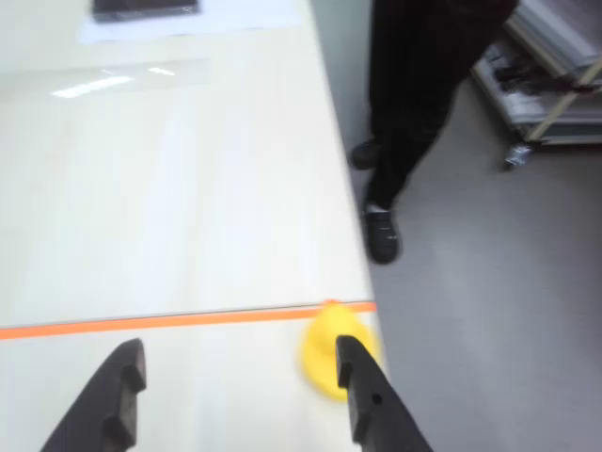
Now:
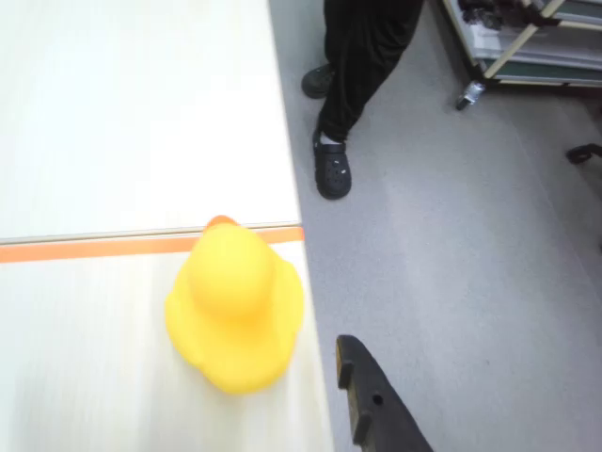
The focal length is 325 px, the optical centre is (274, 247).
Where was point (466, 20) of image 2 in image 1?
[503, 90]
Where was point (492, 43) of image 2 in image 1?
[533, 108]
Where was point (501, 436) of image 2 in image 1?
out of view
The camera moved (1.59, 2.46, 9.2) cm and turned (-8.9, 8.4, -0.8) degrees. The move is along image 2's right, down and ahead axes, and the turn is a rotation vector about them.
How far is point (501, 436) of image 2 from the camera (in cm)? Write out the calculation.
In image 1: out of view, so can't triangulate
Estimated depth ~ 68.1 cm
